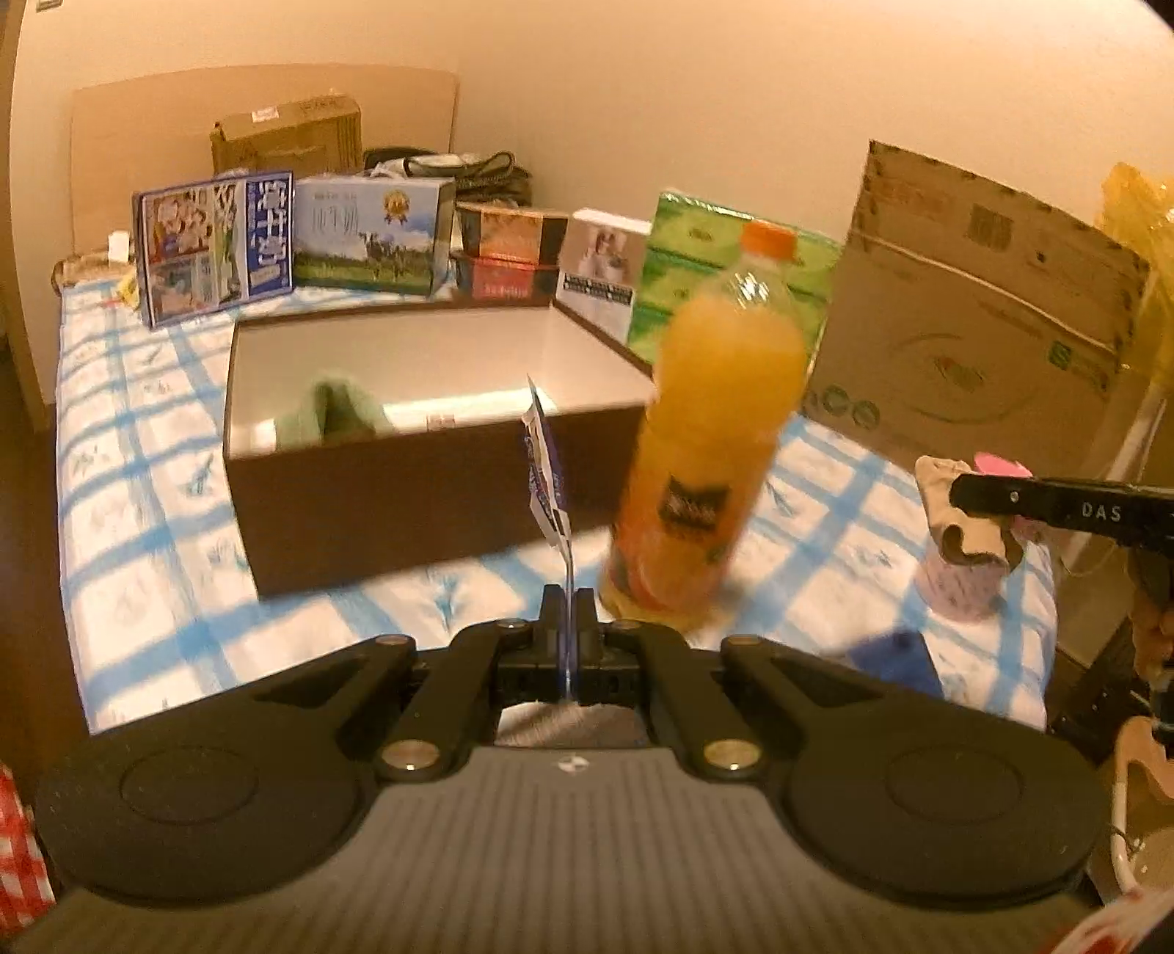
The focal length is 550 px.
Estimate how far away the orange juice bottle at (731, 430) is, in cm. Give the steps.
Physical span: about 8.2 cm
Opposite edges: (645, 409), (779, 442)
Span in pixels = sqrt((779 - 645)^2 + (442 - 409)^2) = 138 px
Depth = focal length * physical span / span in pixels = 550 * 8.2 / 138 = 32.7 cm
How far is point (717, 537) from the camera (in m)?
0.322
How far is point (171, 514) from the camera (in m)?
0.368
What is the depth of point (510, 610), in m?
0.370
